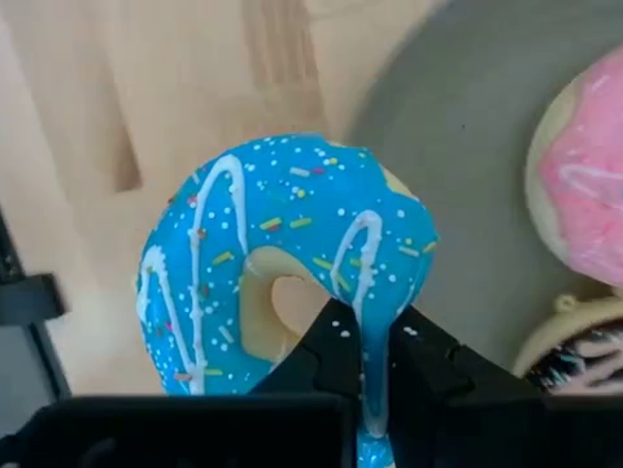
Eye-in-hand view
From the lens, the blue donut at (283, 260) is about 0.097 meters away.
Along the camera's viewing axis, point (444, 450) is 0.057 meters out.
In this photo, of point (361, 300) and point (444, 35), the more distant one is point (444, 35).
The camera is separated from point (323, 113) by 0.175 meters.
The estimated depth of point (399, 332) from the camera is 0.081 meters.
